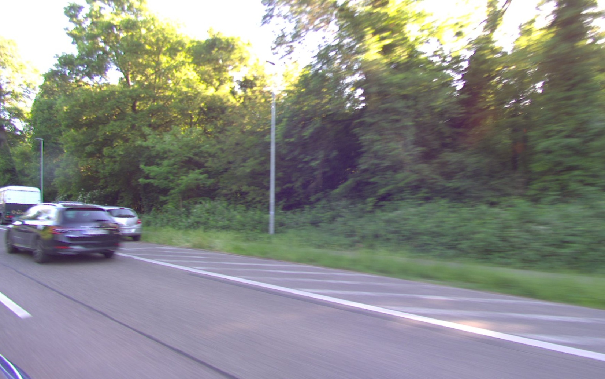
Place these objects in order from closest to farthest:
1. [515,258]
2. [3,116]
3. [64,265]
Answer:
[64,265], [515,258], [3,116]

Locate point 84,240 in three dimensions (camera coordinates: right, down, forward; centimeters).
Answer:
(-470, 107, 800)

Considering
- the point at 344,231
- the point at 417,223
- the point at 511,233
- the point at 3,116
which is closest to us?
the point at 511,233

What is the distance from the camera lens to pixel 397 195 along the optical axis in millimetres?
17302

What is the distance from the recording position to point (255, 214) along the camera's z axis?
67.3 feet

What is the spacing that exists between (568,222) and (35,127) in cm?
6217

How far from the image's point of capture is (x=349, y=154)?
22.8m

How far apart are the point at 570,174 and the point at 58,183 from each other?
131 feet

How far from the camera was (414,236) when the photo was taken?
13071 mm

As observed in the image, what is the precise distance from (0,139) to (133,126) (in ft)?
118

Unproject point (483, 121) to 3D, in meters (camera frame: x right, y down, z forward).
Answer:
(12.32, -4.46, 24.66)

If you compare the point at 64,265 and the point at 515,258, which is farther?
the point at 515,258

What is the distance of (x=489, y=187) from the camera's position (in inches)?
653

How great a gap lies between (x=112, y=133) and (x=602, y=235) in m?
29.0

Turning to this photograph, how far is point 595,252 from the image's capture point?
9560 millimetres

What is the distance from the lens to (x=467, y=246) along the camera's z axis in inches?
469

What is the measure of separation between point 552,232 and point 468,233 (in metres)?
2.61

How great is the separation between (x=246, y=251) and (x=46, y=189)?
4399cm

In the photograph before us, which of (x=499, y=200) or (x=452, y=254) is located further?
(x=499, y=200)

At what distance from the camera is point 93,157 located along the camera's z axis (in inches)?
1272

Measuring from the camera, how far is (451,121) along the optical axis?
2568 centimetres

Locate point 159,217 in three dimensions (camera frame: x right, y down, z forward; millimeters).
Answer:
(-11063, 2134, 28631)

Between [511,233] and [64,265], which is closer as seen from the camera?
[64,265]
